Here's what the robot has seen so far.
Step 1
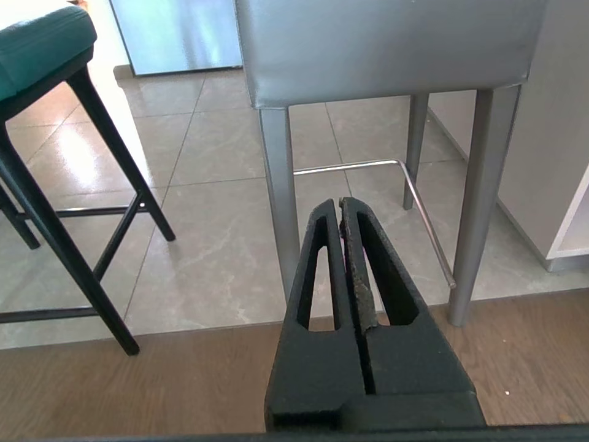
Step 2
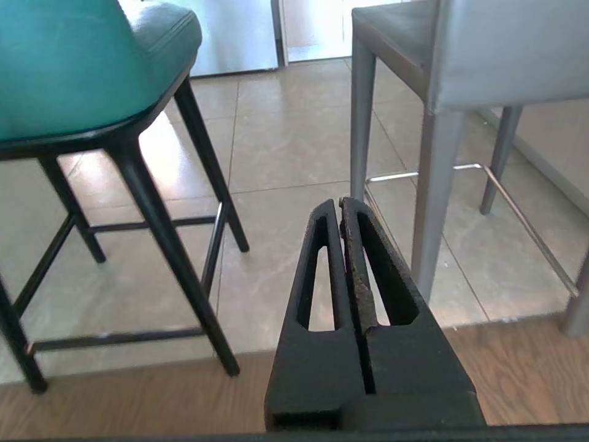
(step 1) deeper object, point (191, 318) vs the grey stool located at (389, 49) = point (191, 318)
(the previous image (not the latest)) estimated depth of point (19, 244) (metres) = 1.184
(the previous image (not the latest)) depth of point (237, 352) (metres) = 0.844
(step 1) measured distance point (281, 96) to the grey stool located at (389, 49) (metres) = 0.146
